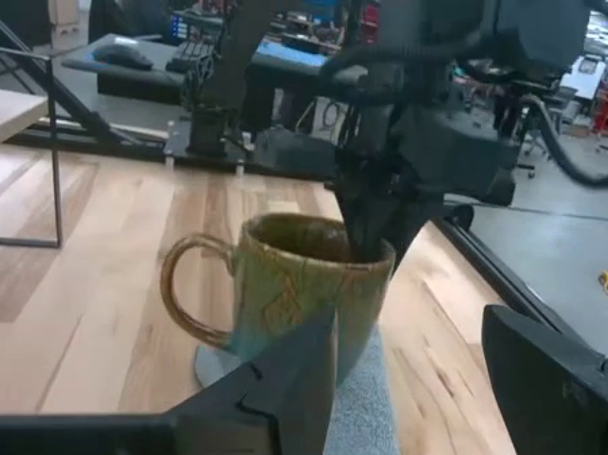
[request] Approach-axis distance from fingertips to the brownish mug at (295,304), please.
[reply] 129 millimetres.
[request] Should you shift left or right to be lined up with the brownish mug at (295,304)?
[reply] Left.
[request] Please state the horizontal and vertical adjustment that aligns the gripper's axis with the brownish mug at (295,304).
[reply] Left 53 millimetres, down 65 millimetres.
